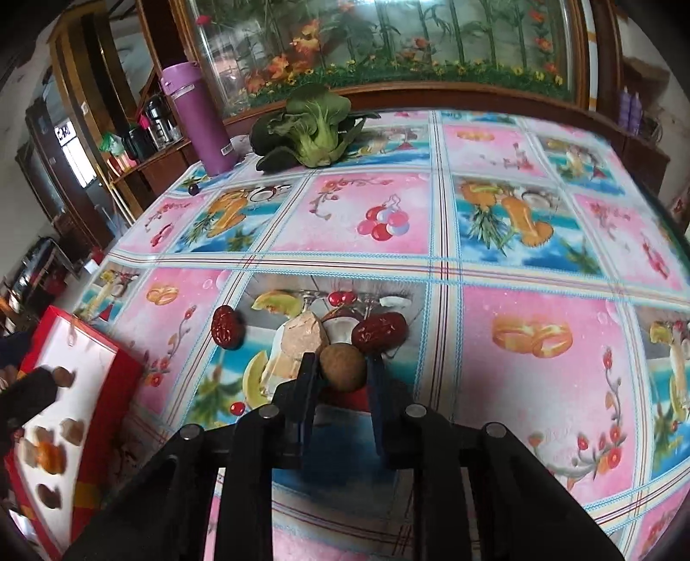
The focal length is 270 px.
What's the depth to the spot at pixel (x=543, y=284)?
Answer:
approx. 134 millimeters
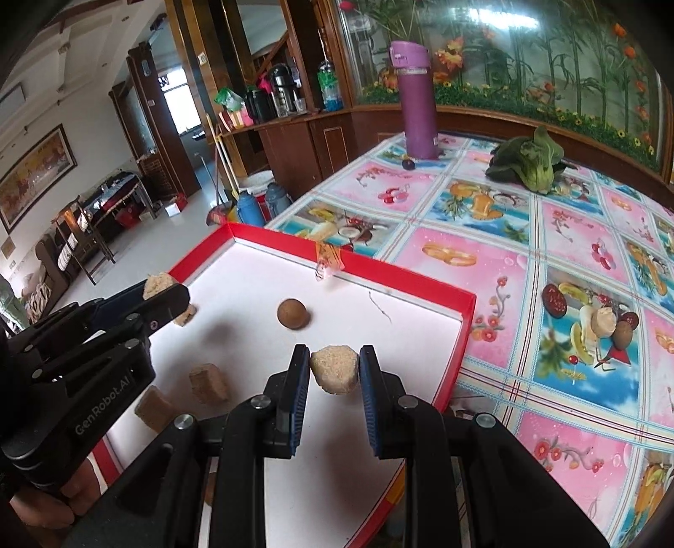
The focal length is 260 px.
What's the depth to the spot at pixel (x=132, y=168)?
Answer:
approx. 3199 millimeters
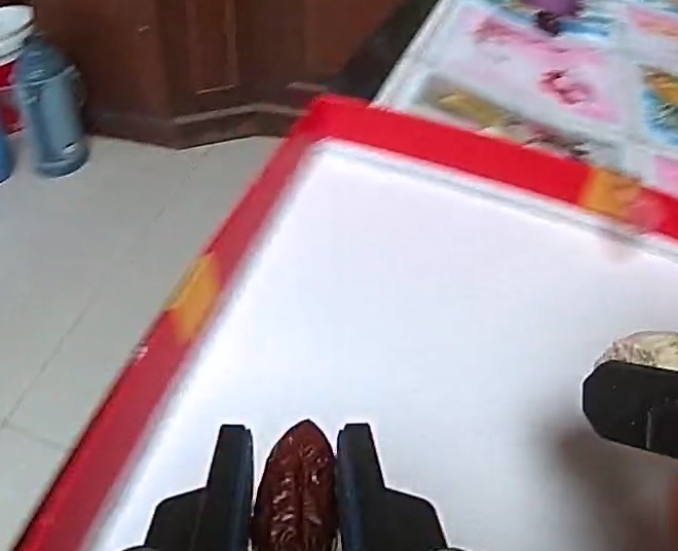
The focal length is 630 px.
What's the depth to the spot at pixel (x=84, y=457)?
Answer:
approx. 143 millimeters
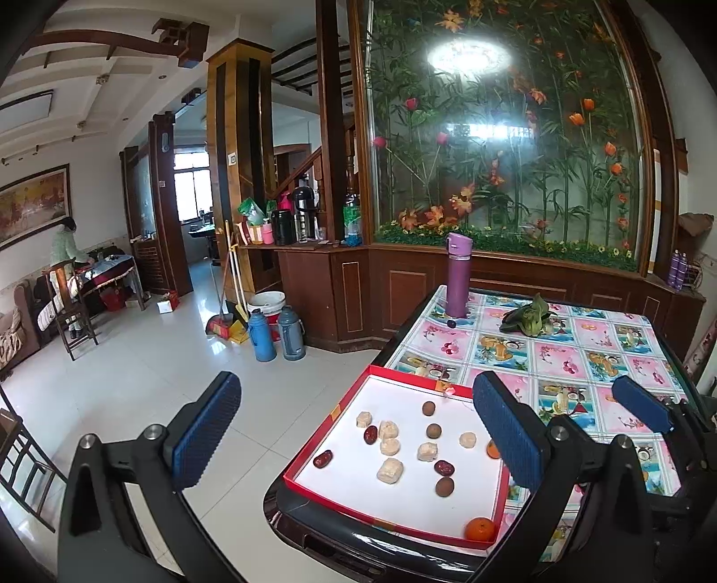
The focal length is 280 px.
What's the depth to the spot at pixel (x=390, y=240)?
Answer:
approx. 1630 millimeters
